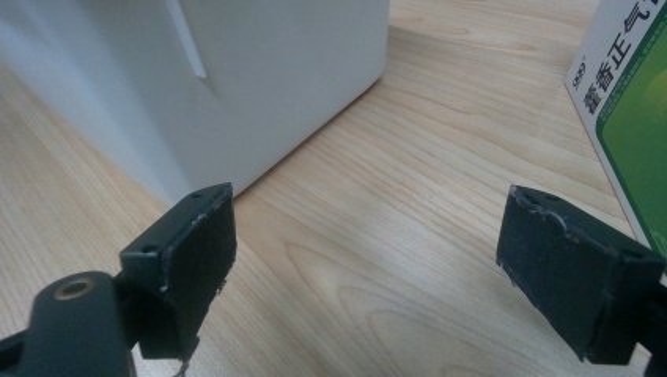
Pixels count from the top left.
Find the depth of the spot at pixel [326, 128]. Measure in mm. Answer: 200 mm
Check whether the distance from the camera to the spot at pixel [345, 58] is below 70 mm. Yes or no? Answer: no
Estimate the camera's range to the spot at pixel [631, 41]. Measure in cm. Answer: 15 cm
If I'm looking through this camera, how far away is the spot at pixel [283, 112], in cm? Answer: 16 cm
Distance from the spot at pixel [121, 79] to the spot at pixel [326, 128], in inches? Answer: 5 in
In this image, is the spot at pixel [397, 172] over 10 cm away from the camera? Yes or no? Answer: yes
